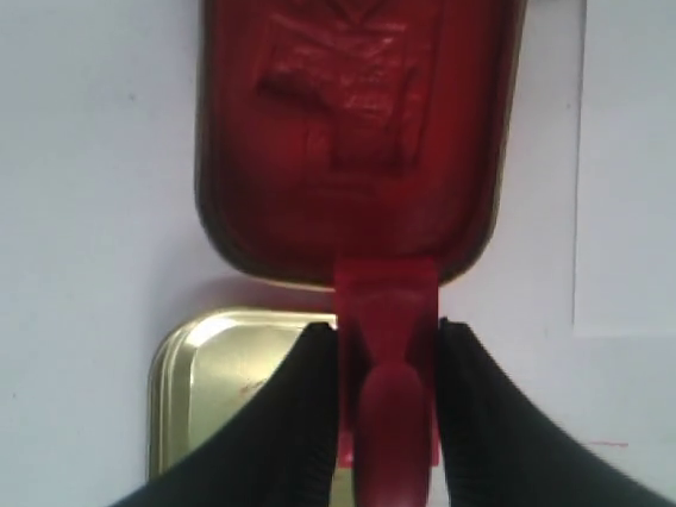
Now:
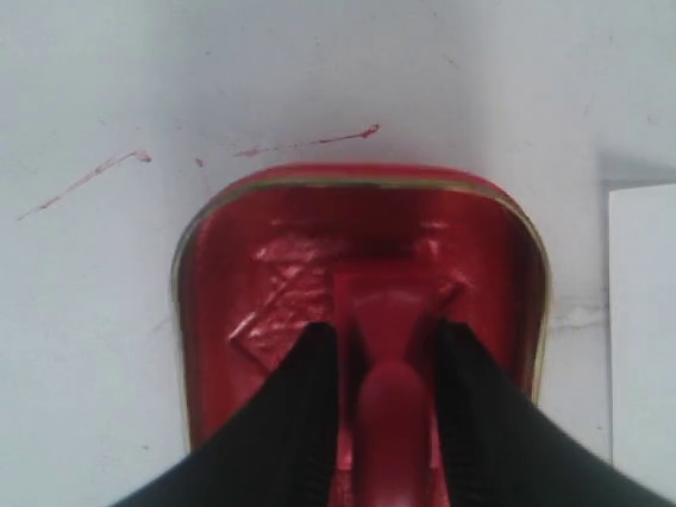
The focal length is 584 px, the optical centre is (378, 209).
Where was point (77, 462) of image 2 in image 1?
[66, 111]
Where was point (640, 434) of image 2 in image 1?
[605, 116]
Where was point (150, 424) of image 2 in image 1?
[137, 77]
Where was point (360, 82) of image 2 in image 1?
out of view
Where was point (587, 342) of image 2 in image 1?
[562, 19]
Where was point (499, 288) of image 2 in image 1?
out of view
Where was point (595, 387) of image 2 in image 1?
[566, 66]
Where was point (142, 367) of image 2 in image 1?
[129, 17]
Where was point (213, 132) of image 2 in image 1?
out of view
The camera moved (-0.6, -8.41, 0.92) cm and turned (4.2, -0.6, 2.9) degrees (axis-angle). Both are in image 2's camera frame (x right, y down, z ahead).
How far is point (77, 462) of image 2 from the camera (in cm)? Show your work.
Match in image 1: (66, 111)
Lens distortion: small
Corrected for the turn = (66, 111) rotated by (-4.2, 0.6, -2.9) degrees = (73, 170)
Shift in y = 170 − 462 = -292 px
Pixels from centre = 170 − 209 = -39 px
Depth = (focal length × move down − pixels from centre × move ahead) ÷ shift = (584 × (-8.41) − (-39) × 0.92) ÷ (-292) = (-4911.44 − (-35.88)) ÷ (-292) = -4875.56 ÷ (-292) = 16.7 cm
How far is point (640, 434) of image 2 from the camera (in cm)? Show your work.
Match in image 1: (605, 116)
Lens distortion: small
Corrected for the turn = (605, 116) rotated by (-4.2, 0.6, -2.9) degrees = (606, 148)
Shift in y = 148 − 434 = -286 px
Pixels from centre = 148 − 209 = -61 px
Depth = (focal length × move down − pixels from centre × move ahead) ÷ shift = (584 × (-8.41) − (-61) × 0.92) ÷ (-286) = (-4911.44 − (-56.12)) ÷ (-286) = -4855.32 ÷ (-286) = 17.0 cm
